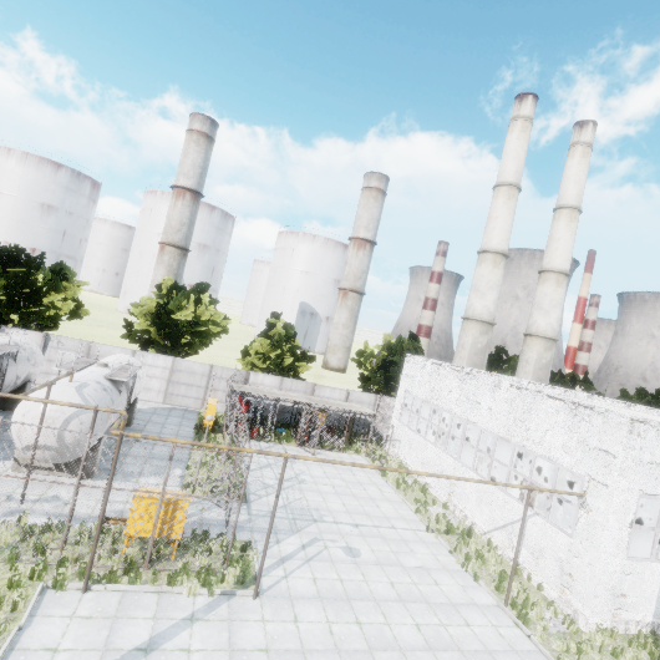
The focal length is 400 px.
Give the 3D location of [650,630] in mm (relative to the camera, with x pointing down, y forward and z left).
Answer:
(11423, 15616, -12200)

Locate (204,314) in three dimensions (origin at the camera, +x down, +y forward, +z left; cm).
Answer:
(-137, 3422, 1077)

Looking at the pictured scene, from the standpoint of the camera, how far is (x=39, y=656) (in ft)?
30.4

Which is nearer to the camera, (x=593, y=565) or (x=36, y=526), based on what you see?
(x=36, y=526)

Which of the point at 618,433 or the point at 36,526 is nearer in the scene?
the point at 36,526

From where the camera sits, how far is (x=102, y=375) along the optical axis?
1937 centimetres

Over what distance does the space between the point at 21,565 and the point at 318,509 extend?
37.9ft

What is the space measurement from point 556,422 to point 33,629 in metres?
19.1

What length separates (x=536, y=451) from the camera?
18424mm

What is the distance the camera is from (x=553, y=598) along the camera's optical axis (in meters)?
16.3

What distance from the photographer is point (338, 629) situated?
12.2 m

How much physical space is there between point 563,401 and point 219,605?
50.4 ft

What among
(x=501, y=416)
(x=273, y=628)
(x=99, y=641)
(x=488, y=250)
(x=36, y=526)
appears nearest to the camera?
(x=99, y=641)

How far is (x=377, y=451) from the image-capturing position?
29103 mm

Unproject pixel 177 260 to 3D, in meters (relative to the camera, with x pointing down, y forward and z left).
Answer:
(-12.89, 73.50, 28.34)

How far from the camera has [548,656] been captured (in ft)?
42.6

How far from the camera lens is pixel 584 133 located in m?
36.9

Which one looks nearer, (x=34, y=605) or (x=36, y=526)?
(x=34, y=605)

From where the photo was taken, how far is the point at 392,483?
2540 centimetres

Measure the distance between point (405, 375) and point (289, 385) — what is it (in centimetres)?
964

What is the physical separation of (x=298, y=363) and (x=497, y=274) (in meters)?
19.0

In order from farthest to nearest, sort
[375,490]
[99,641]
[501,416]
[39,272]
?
[39,272] → [375,490] → [501,416] → [99,641]

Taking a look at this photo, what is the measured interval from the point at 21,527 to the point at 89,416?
13.6 feet
